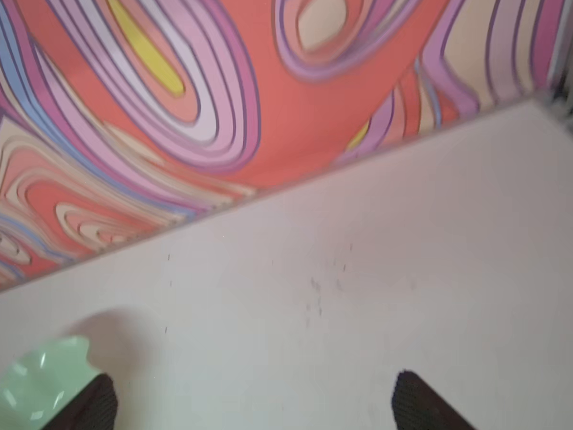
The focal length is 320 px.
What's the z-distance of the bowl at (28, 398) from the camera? 399 mm
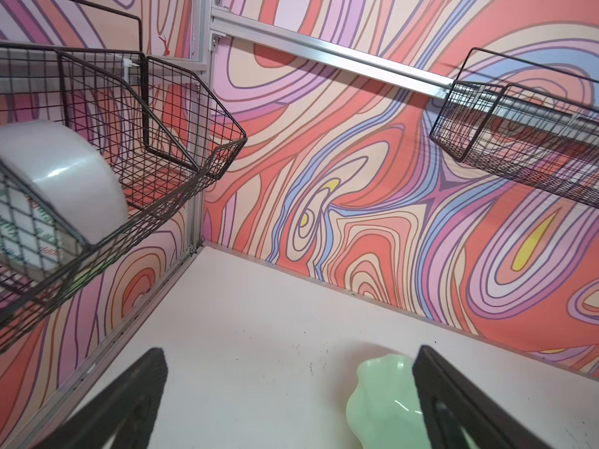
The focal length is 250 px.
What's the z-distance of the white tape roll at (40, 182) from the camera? 131 mm
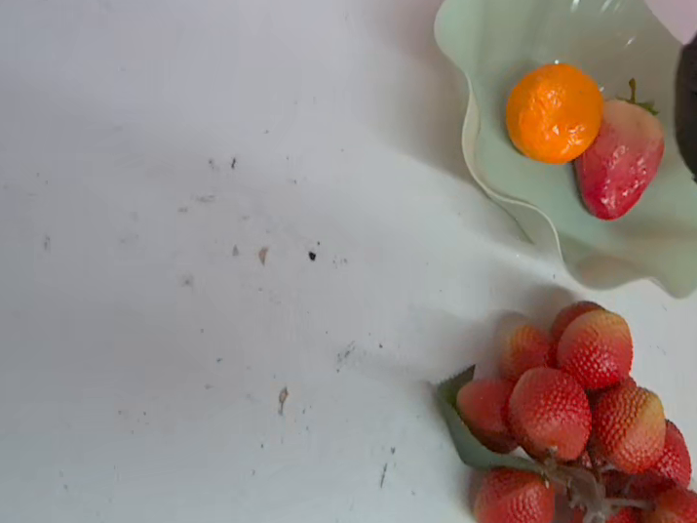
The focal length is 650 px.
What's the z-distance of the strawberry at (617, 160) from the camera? 387 mm
